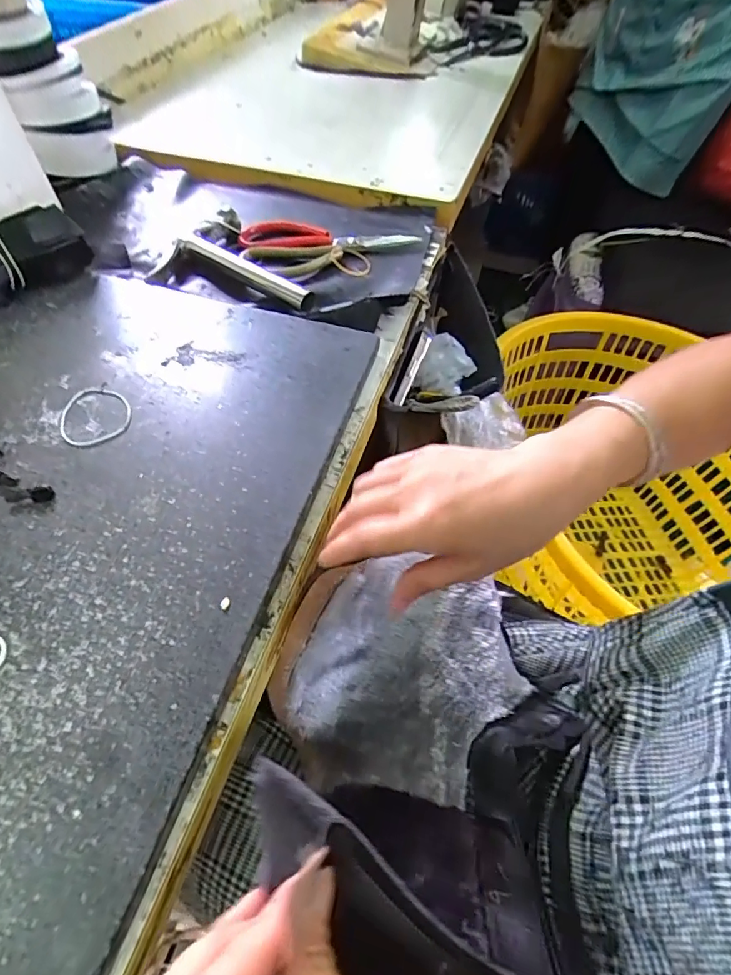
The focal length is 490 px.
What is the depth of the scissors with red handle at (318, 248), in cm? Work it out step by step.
Edge pixels: (246, 227), (414, 245)
Actual size: about 18.1 cm
Size in the image = sqrt((414 - 246)^2 + (245 - 227)^2) = 169 px
Distance from the camera = focal length * actual size / size in the image = 490 * 18.1 / 169 = 52.5 cm
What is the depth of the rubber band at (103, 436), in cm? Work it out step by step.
Edge pixels: (58, 419), (132, 419)
Actual size: about 5.4 cm
Size in the image = 132 - 58 = 74 px
Distance from the camera = focal length * actual size / size in the image = 490 * 5.4 / 74 = 35.8 cm
